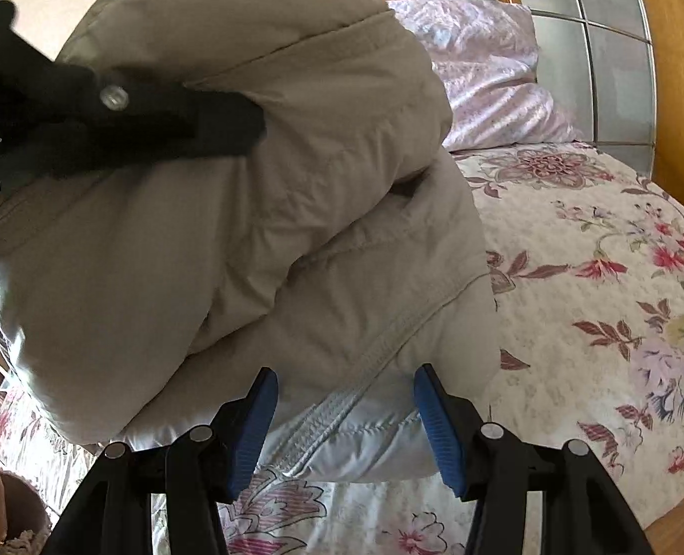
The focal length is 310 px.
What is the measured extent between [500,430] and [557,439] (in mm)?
81

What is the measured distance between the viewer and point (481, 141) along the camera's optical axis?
407mm

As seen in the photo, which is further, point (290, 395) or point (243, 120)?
point (290, 395)

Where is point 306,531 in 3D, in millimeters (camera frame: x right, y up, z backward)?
(-18, -122, -111)

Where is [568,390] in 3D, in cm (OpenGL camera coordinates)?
(12.2, -5.9, -12.4)

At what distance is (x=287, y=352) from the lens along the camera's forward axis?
11.1 centimetres

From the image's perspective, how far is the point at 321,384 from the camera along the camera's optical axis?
11.0cm

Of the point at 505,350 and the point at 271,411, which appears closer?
the point at 271,411

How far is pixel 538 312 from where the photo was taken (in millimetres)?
171

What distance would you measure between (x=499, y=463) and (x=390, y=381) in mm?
56

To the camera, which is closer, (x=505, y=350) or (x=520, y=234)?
(x=505, y=350)

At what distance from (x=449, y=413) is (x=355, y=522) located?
0.274ft

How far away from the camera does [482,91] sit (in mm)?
379

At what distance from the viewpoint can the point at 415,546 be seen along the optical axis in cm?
9.3

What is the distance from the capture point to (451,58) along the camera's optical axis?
14.86 inches

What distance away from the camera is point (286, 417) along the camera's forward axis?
113 millimetres

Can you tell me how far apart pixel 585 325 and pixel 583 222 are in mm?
141
